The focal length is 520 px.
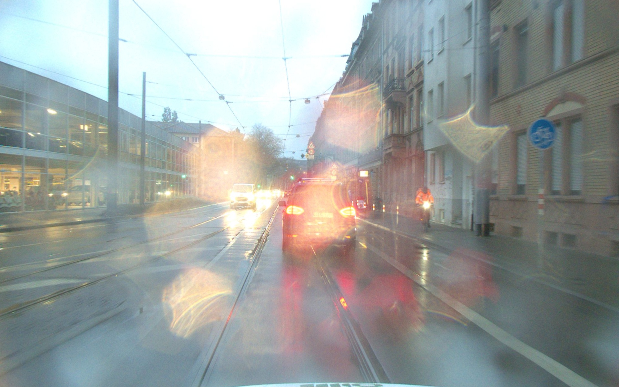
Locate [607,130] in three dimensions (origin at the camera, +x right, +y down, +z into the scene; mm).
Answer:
(6859, -1336, 12192)

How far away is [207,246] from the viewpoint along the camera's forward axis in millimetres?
13869

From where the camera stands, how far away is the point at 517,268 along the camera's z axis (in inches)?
410

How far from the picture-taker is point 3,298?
7.04 m

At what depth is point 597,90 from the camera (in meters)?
12.5

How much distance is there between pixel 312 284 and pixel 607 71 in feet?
27.4

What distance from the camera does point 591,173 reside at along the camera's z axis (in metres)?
12.8

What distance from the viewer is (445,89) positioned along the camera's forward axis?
2245 centimetres

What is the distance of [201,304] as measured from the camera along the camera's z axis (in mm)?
6969

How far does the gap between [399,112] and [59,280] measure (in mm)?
29176

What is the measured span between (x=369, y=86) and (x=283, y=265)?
122ft

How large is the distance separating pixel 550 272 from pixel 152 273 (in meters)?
7.58

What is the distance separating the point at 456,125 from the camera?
22.0 m

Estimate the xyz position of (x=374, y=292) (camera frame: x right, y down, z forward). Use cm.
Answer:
(134, 217, 1168)

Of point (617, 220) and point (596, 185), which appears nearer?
point (617, 220)

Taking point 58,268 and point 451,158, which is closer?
point 58,268

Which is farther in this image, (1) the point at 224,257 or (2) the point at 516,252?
(1) the point at 224,257

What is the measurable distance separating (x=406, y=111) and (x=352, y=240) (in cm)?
2198

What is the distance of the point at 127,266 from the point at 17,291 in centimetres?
261

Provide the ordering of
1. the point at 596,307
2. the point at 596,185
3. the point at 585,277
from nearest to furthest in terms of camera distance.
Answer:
the point at 596,307 < the point at 585,277 < the point at 596,185

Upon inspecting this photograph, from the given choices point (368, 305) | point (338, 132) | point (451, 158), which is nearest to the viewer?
point (368, 305)

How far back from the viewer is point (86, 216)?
27.0m

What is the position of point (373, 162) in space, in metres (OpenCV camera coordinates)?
(5.08, -2.28, 44.66)
